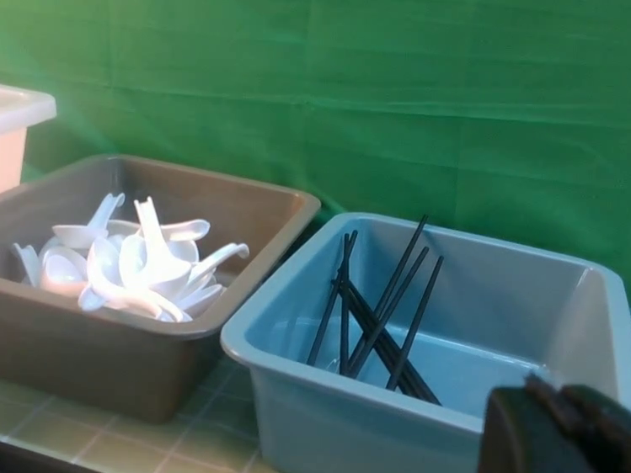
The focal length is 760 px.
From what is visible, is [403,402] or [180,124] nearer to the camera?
[403,402]

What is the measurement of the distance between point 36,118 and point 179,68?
13.7 centimetres

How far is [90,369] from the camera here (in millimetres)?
458

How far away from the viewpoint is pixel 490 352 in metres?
0.633

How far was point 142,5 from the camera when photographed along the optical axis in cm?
67.8

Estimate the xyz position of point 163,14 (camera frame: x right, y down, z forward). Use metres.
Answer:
(-0.135, -0.198, 0.675)

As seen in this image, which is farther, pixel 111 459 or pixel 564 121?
pixel 564 121

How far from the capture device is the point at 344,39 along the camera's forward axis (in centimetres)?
64.2

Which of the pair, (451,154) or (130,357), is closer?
(130,357)

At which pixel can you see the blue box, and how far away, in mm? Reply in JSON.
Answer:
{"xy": [384, 430], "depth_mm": 394}

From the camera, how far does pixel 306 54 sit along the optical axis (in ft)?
2.147

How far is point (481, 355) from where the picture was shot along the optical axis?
0.627 meters

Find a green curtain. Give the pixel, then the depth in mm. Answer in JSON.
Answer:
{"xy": [301, 51], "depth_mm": 655}

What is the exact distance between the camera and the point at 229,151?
70.5cm

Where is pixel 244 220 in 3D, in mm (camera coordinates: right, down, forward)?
(-64, -15, 691)

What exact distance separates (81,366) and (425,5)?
38.2cm

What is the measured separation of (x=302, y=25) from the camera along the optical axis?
25.44 inches

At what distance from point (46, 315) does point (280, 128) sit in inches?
12.27

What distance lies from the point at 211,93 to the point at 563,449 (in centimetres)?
63.0
